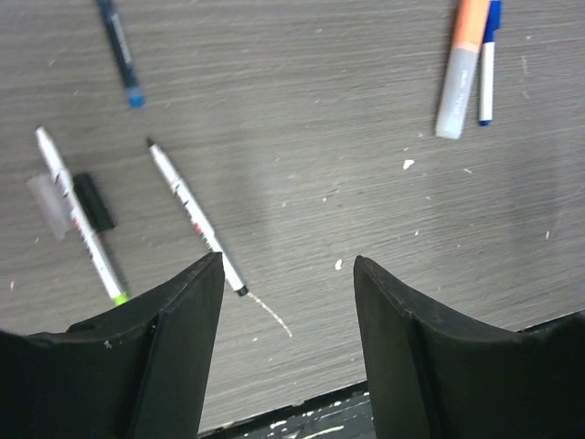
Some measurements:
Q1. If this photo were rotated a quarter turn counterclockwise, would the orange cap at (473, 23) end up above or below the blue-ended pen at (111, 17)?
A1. Above

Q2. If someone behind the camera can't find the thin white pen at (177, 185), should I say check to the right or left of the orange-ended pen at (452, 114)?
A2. Left

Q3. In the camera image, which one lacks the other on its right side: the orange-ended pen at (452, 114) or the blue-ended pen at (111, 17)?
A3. The orange-ended pen

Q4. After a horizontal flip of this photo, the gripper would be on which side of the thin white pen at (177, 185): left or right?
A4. Left

